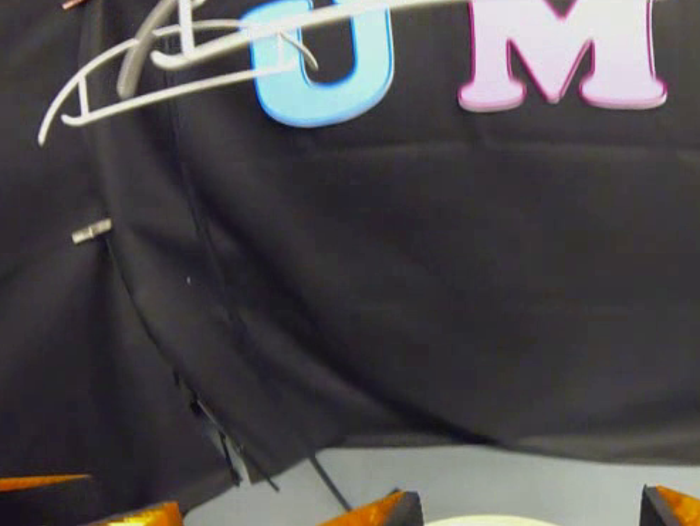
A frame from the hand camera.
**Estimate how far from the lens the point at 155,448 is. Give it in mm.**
That's 1161 mm.

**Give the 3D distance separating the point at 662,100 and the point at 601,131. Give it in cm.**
I'd say 12.6 cm.

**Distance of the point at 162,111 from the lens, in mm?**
Somewhere near 919 mm.

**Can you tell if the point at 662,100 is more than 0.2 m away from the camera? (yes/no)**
yes

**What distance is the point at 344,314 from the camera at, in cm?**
96.8 cm from the camera.

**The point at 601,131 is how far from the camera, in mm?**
That's 639 mm.

